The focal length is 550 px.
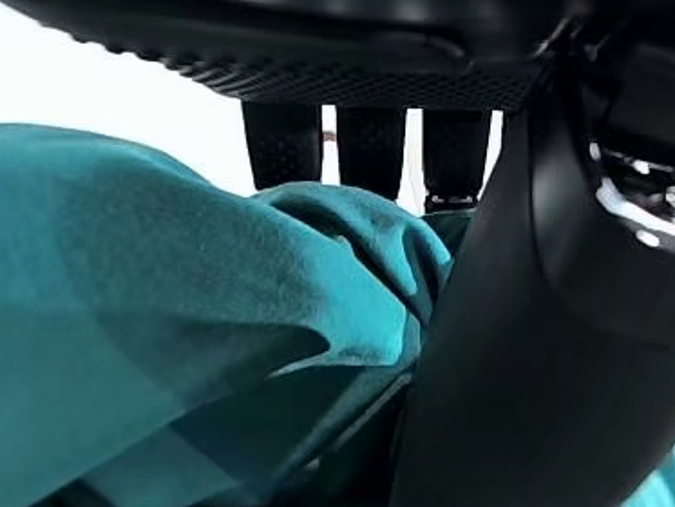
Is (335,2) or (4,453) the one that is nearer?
(335,2)

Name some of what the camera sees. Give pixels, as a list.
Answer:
- cloth [104, 303]

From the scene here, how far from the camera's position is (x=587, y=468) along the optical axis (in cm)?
6.9

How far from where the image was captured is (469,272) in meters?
0.069

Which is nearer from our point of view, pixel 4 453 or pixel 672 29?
pixel 672 29

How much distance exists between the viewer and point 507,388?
67 mm

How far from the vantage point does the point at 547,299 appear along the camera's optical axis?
0.059 meters

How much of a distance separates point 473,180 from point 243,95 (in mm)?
74

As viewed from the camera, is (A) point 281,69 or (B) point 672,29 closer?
(B) point 672,29

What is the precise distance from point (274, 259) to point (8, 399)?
3.6cm

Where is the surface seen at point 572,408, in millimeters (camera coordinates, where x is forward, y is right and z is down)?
(64, 28, 19)

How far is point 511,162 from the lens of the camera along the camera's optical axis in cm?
6.2

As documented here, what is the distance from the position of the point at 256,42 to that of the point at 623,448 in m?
0.067

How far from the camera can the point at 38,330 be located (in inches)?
3.06

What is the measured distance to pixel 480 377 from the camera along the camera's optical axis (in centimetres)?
6.9

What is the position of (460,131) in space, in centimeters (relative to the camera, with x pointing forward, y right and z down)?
(12.9, 3.0, -3.0)

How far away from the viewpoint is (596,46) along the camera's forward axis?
0.052 metres

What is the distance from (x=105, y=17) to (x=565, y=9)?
0.050 metres
